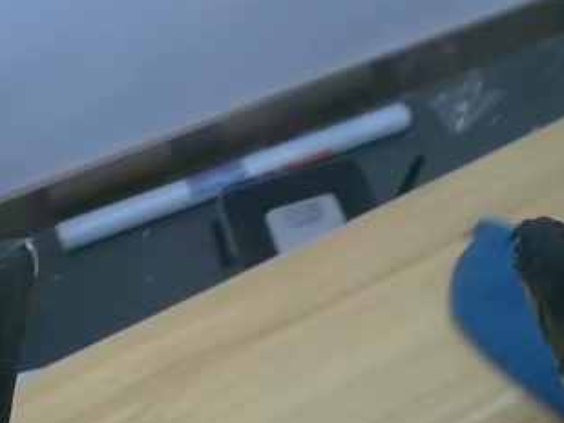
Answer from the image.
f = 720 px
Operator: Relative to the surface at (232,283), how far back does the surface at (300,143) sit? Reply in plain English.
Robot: 823 mm.
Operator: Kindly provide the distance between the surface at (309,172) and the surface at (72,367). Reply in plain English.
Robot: The distance is about 808 mm.
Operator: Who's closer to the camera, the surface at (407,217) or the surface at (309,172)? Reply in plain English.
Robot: The surface at (407,217).
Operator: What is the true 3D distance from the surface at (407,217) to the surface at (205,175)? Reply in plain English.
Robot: About 800 mm, straight-line.
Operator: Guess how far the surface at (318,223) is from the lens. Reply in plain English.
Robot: It's about 1041 mm away.
